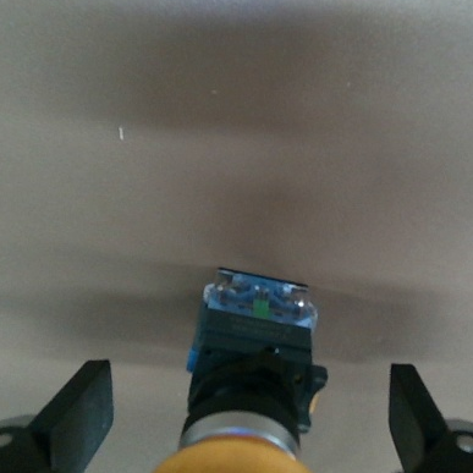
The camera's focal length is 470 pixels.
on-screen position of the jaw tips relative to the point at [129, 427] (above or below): above
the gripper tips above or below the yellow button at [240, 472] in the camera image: above
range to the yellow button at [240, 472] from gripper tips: 0.073 meters
